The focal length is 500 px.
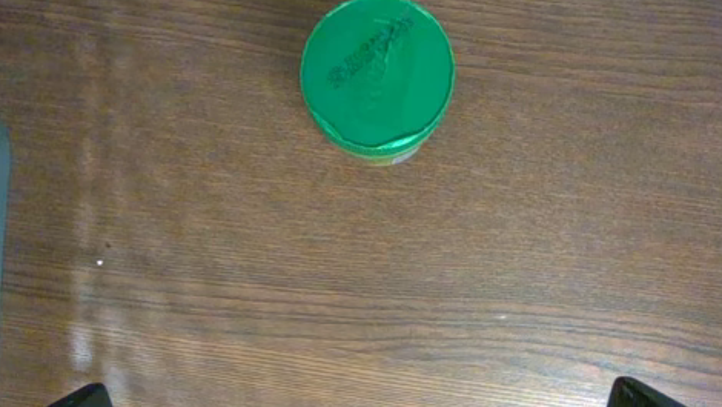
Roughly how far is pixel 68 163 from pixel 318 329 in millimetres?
184

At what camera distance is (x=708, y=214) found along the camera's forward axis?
0.29m

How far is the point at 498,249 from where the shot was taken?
29.6 cm

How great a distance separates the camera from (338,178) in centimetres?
30.0

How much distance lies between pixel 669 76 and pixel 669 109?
0.02 m

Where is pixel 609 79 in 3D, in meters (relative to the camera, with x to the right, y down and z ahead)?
(0.145, -0.073, 0.294)

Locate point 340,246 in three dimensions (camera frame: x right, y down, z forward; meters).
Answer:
(-0.012, 0.026, 0.300)

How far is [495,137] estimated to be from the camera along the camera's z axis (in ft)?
0.97

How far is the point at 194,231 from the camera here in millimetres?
303

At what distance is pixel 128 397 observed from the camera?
11.97 inches

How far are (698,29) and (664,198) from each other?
3.93 inches

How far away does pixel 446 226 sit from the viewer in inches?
11.69

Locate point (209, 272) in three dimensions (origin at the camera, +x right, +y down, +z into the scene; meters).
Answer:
(-0.092, 0.042, 0.303)

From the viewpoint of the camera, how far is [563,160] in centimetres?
29.5

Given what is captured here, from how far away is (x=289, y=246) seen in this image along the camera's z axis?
0.987 ft

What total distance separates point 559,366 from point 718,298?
10.1 centimetres

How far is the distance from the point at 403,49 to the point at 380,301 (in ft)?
0.49

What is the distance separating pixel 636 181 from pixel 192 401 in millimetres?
299
